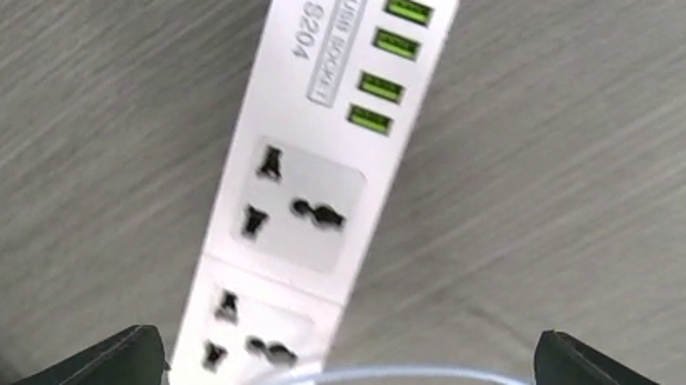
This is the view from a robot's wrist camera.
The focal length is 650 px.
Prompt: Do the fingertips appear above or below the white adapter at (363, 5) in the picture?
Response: below

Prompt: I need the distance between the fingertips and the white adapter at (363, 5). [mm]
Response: 94

